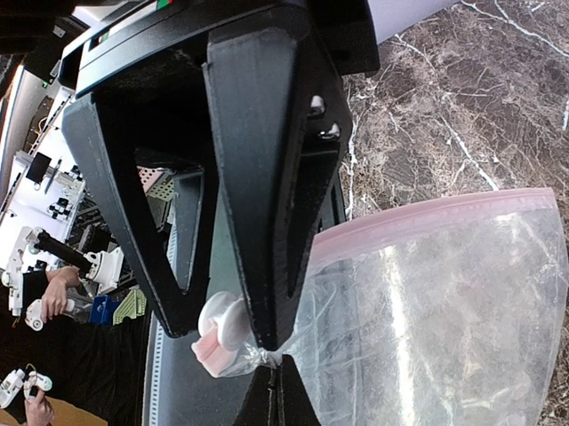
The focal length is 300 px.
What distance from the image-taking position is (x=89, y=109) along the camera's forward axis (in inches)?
2.64

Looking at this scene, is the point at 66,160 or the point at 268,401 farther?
the point at 66,160

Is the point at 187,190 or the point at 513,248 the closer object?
the point at 187,190

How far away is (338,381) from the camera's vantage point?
308mm

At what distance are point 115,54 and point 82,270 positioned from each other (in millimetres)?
986

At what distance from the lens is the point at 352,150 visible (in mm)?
463

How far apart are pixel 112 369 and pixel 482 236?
99.1 centimetres

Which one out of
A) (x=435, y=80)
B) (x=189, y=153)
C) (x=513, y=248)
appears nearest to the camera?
(x=189, y=153)

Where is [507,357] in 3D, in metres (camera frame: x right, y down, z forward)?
(0.221, 0.137, 0.210)

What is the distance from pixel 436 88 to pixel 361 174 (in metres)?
0.183

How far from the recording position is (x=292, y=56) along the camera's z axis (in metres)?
0.049

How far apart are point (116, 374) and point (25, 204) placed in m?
3.045

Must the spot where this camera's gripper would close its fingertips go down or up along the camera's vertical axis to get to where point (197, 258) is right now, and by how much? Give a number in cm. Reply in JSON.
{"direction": "up", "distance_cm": 3.6}

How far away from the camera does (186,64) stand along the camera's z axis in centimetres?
6.6

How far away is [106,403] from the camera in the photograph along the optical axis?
72.2 centimetres

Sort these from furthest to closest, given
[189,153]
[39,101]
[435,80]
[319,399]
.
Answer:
1. [39,101]
2. [435,80]
3. [319,399]
4. [189,153]

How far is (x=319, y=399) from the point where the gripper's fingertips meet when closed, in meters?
0.277

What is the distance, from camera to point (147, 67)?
0.064 metres

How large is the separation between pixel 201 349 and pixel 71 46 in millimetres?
107

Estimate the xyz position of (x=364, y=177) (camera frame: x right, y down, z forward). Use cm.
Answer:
(12.8, -5.2, 42.6)

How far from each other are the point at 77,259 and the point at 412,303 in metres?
0.921

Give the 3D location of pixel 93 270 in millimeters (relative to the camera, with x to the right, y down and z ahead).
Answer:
(-587, 183, 851)

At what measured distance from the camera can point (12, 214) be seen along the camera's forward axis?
2463 millimetres

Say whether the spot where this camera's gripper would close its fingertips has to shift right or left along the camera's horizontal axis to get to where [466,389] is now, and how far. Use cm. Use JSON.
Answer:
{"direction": "right", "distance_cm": 18.6}

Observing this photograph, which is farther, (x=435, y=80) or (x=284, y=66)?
(x=435, y=80)

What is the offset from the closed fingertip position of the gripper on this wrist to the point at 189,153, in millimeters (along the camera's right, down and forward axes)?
(-31, -73, 11)

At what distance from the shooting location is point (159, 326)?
643mm
